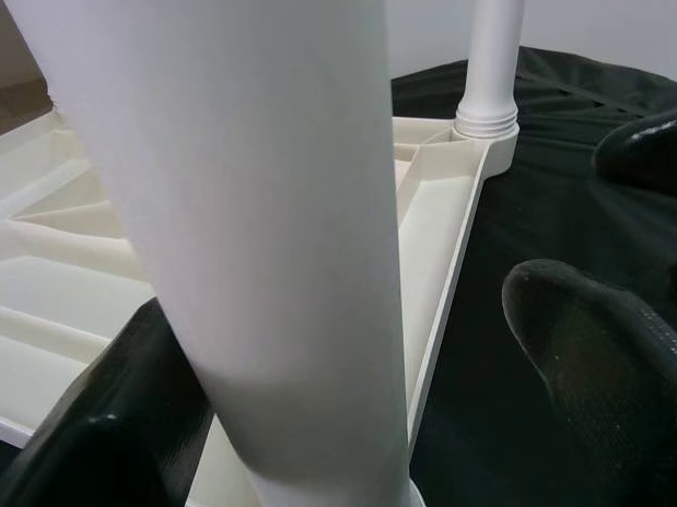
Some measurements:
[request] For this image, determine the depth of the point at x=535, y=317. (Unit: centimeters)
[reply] Approximately 8.9 cm
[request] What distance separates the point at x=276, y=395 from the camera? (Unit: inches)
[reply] Approximately 2.6 in
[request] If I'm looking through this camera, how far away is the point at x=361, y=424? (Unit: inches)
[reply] Approximately 2.9 in
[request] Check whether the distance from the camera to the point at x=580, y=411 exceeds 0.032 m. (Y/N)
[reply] Y
